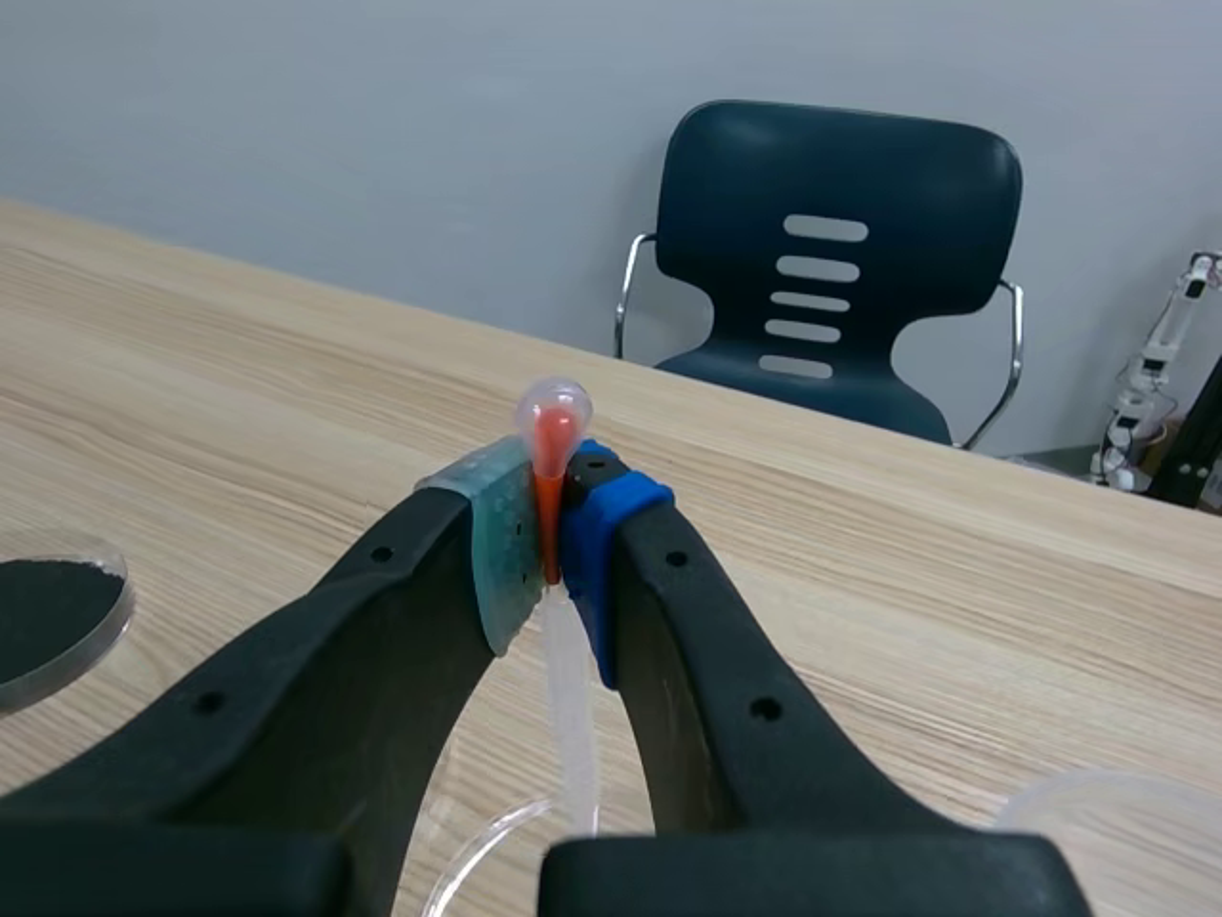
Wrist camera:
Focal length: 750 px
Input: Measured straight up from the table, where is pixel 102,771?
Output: 17.1 cm
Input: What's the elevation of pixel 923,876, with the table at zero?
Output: 18.1 cm
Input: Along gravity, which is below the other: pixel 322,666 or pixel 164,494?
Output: pixel 164,494
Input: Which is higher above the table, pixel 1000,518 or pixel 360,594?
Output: pixel 360,594
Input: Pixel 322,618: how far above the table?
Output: 16.8 cm
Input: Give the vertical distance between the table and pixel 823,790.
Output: 17.3 cm
